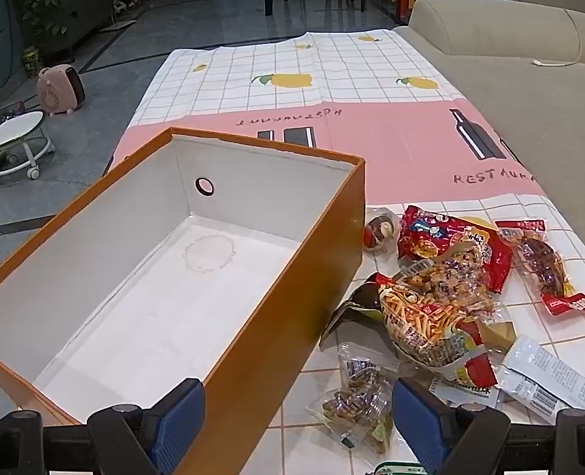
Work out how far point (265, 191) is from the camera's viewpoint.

0.458 m

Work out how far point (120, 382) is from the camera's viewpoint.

0.357 m

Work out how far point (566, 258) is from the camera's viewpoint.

0.434 m

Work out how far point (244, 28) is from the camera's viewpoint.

2.870 m

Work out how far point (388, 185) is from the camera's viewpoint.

0.553 m

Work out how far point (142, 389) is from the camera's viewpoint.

0.351 m

